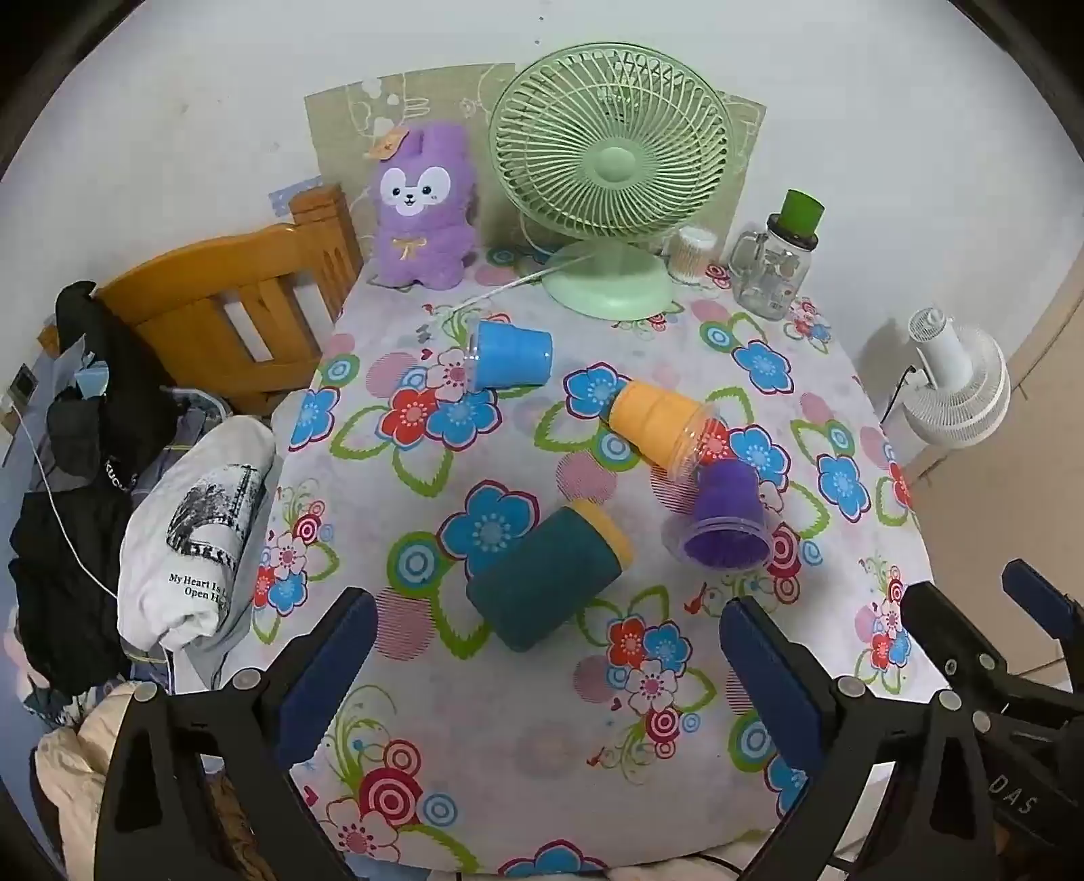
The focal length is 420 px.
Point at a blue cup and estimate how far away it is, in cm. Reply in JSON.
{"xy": [512, 354], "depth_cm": 37.5}
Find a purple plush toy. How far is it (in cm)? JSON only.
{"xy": [421, 204], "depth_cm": 40.4}
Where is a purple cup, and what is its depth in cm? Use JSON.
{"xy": [729, 519], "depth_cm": 27.5}
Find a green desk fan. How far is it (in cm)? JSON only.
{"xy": [610, 177], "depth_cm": 28.4}
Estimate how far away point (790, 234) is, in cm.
39.1
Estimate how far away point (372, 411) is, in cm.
40.1
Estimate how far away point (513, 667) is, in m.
0.289
